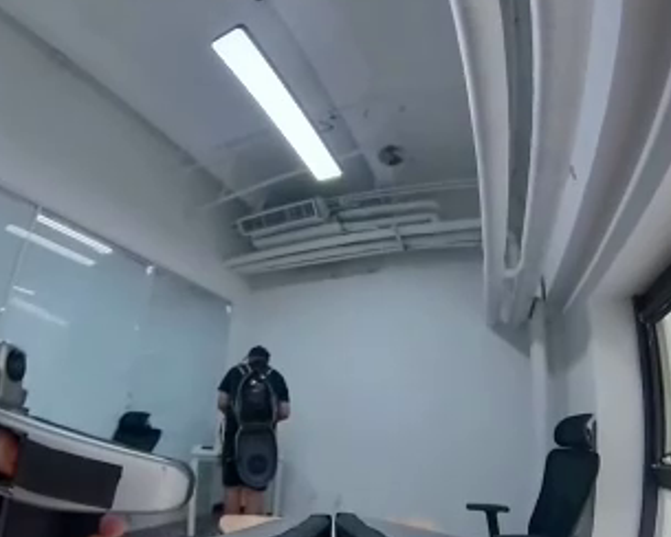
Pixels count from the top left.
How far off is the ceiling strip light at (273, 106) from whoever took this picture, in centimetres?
Around 195 cm.
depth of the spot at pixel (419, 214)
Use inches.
About 113 in.
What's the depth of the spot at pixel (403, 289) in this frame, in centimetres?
Looks like 313 cm.
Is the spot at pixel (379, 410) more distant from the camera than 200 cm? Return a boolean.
True
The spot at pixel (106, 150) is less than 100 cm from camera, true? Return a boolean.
False
